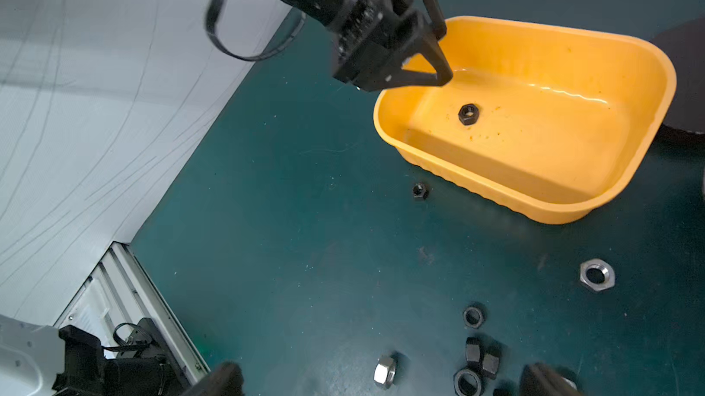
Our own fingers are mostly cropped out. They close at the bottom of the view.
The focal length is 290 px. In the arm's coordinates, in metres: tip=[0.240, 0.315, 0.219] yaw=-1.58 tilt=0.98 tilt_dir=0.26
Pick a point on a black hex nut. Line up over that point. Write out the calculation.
Black hex nut: at (471, 345)
Spot straight below the gripper: (457, 377)
Gap right in the image ≈ 0.016 m
Gap up in the image ≈ 0.024 m
Image right, in the arm's axes = (cos(yaw), sin(yaw)) = (cos(-1.58), sin(-1.58)) = (-0.009, -1.000)
Image up, in the arm's axes = (-sin(yaw), cos(yaw)) = (1.000, -0.009)
Move = gap right · image right + gap up · image up = 0.016 · (-0.009, -1.000) + 0.024 · (1.000, -0.009) = (0.024, -0.016) m
Target = tip + move = (0.240, 0.315) + (0.024, -0.016) = (0.264, 0.299) m
Length of the move = √(0.024² + (-0.016)²) = 0.029 m
Already lined up (within 0.02 m)? 0.029 ≥ 0.02, so no
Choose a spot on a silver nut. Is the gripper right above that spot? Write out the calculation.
Silver nut: at (604, 282)
Spot straight below the gripper: (457, 377)
Gap right in the image ≈ 0.129 m
Gap up in the image ≈ 0.069 m
Image right, in the arm's axes = (cos(yaw), sin(yaw)) = (cos(-1.58), sin(-1.58)) = (-0.009, -1.000)
Image up, in the arm's axes = (-sin(yaw), cos(yaw)) = (1.000, -0.009)
Move = gap right · image right + gap up · image up = 0.129 · (-0.009, -1.000) + 0.069 · (1.000, -0.009) = (0.068, -0.130) m
Target = tip + move = (0.240, 0.315) + (0.068, -0.130) = (0.308, 0.185) m
Length of the move = √(0.068² + (-0.130)²) = 0.147 m
Lined up (within 0.02 m)? 0.147 ≥ 0.02, so no
